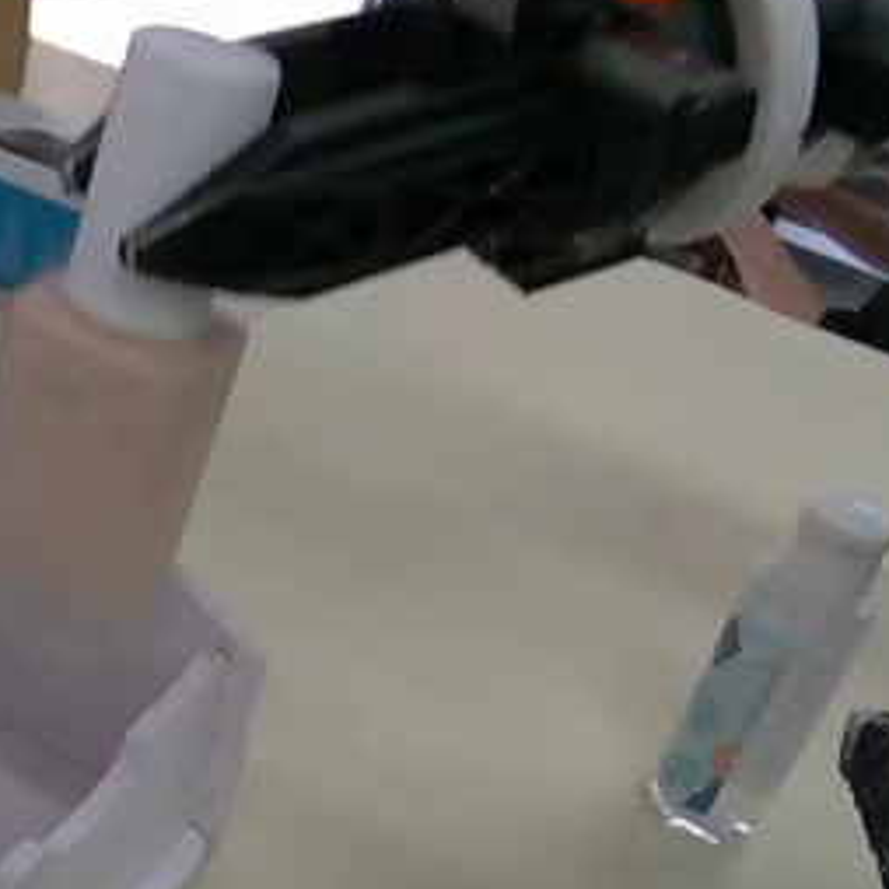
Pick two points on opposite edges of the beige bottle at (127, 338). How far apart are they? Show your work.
True span ≈ 4.0 cm
Edge pixels: (17, 304), (237, 373)
Apparent span = √((237 − 17)² + (373 − 304)²) = 231 px
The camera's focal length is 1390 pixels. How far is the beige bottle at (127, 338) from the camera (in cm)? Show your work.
Depth = focal length × true span / apparent span = 1390 × 4.0 / 231 = 24.1 cm
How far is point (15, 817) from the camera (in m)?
0.319
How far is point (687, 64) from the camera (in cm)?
23.5
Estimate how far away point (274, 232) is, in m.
0.223
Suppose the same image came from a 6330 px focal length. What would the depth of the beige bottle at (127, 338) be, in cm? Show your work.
Depth = focal length × true span / apparent span = 6330 × 4.0 / 231 = 109.6 cm
